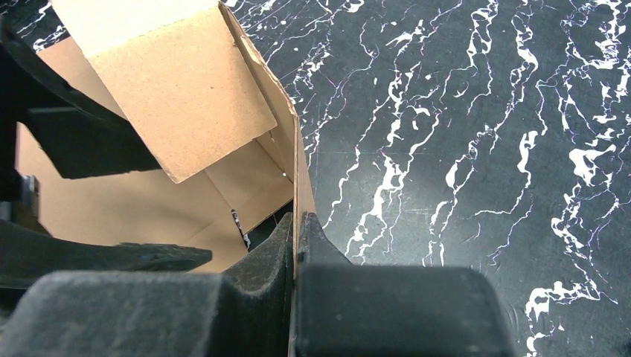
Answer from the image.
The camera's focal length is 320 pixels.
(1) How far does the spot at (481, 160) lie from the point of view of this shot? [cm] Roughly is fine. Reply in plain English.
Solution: The camera sees the spot at (481, 160) at a depth of 31 centimetres.
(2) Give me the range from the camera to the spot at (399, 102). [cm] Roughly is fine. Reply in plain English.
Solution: In camera coordinates, the spot at (399, 102) has a depth of 34 centimetres.
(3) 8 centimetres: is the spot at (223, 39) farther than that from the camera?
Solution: yes
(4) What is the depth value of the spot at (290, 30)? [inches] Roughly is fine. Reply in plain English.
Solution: The range from the camera to the spot at (290, 30) is 15 inches.
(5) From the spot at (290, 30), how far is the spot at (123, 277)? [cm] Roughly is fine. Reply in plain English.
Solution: From the spot at (290, 30) to the spot at (123, 277) it is 41 centimetres.
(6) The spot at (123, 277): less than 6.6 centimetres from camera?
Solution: yes
